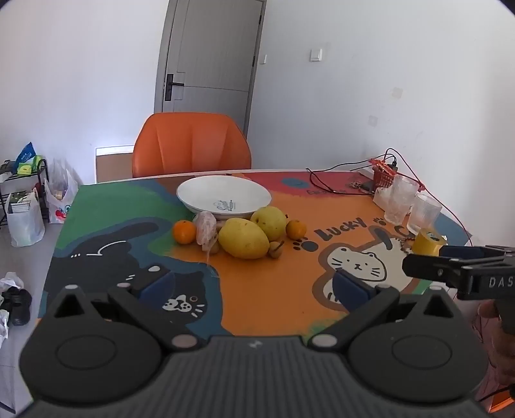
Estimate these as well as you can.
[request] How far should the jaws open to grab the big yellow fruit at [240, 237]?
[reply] Somewhere near 3.1 in.
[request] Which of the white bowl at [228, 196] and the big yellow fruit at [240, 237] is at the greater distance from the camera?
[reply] Farther: the white bowl
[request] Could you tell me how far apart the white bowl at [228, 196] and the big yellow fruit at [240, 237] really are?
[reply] Best guess: 8.9 in.
